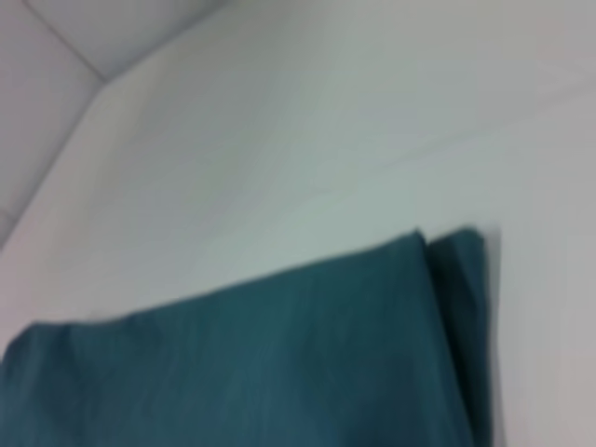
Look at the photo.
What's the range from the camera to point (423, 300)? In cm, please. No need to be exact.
33
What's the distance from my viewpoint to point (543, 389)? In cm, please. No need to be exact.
27
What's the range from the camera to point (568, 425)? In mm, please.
254
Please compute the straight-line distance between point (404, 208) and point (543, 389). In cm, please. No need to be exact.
16
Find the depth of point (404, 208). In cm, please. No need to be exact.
40
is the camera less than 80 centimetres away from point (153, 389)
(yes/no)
yes
